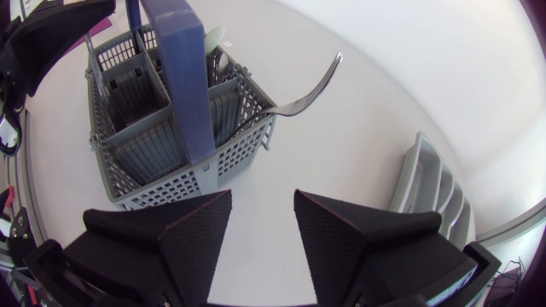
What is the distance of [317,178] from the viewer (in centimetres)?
27.2

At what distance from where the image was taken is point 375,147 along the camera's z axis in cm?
33.1

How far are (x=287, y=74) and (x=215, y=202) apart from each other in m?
0.33

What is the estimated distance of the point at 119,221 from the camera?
0.04 metres

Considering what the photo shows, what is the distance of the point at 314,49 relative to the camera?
45.3 cm

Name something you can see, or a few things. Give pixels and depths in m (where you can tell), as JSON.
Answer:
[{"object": "basket", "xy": [162, 184]}, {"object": "organizer", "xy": [424, 184], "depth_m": 0.294}]

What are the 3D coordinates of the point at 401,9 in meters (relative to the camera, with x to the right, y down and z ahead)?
(0.394, -0.388, 0.354)

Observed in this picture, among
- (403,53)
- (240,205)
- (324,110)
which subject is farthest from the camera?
(403,53)

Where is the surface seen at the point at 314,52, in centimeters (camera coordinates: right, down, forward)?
(12.5, -23.3, 44.5)

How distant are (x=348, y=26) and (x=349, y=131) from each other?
1.385 ft

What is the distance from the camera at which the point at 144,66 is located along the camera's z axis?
0.19m

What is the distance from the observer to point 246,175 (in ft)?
0.83

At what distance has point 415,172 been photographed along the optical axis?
0.32 meters

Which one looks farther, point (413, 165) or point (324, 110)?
point (324, 110)

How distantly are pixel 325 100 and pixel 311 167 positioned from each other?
0.15 metres

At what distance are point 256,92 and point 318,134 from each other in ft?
0.57

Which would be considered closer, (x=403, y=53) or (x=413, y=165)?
(x=413, y=165)

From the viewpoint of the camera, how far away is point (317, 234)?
0.287 feet
